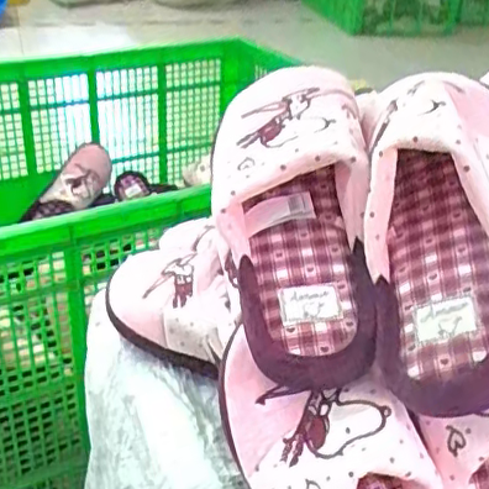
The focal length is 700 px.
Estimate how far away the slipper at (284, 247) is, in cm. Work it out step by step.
Opposite edges: (284, 68), (298, 391)
Real size parallel to the image plane ≈ 19.6 cm
Size in the image = √((298 − 284)² + (391 − 68)²) = 323 px
Distance = focal length × real size / size in the image = 700 × 19.6 / 323 = 42.5 cm
